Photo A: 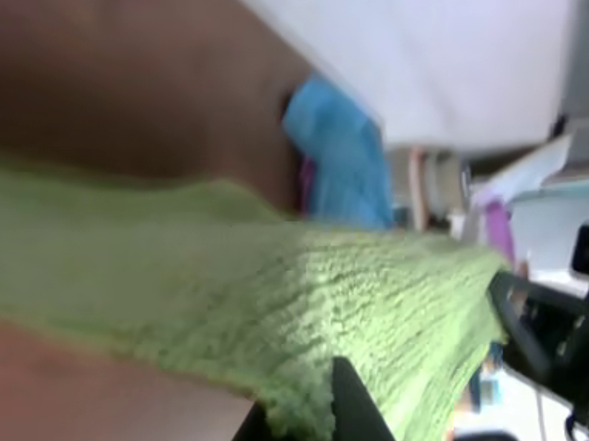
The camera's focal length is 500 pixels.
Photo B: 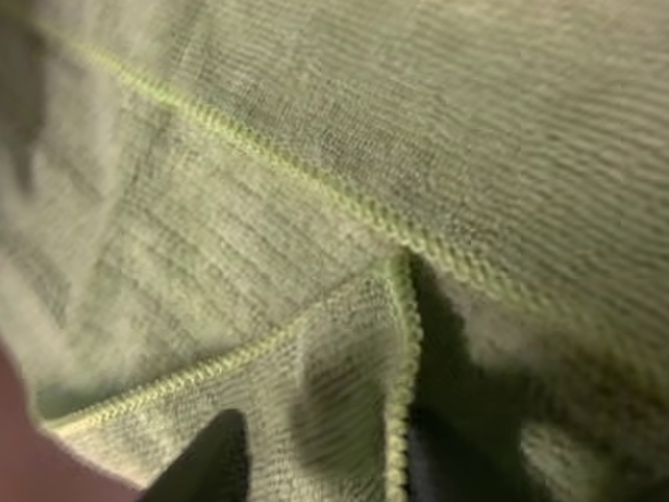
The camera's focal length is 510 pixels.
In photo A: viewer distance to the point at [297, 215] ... 615 millimeters
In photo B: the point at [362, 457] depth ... 103 millimeters
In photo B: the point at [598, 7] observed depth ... 85 millimeters
